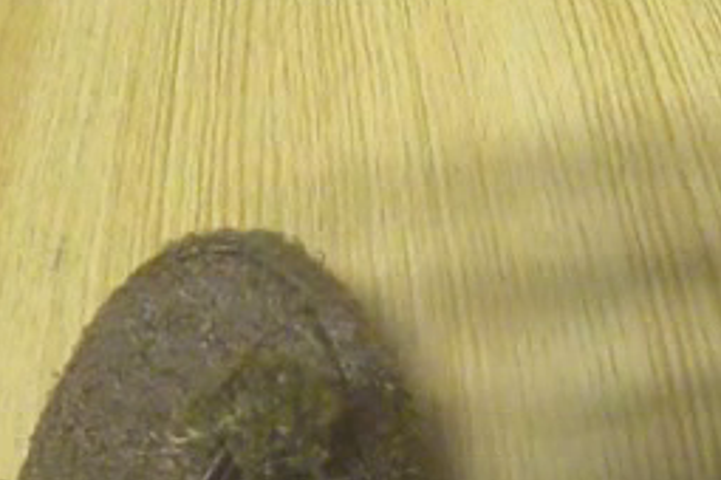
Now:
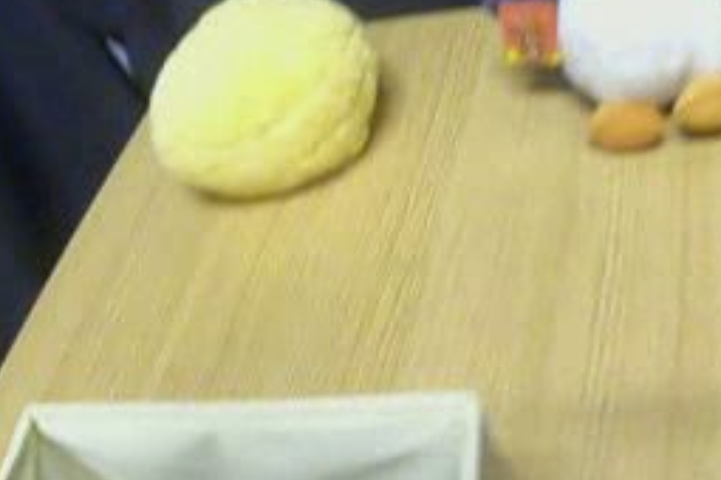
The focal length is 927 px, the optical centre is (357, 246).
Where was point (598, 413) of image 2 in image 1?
out of view
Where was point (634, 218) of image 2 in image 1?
out of view
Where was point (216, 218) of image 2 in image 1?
out of view
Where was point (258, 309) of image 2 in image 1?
out of view
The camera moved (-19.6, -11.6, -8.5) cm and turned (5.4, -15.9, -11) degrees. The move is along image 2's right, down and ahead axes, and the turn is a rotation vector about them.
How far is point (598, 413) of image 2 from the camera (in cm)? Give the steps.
In image 1: out of view, so can't triangulate
Depth by eye ≈ 44.3 cm
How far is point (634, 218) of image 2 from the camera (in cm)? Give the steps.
In image 1: out of view, so can't triangulate
Depth by eye ≈ 52.5 cm
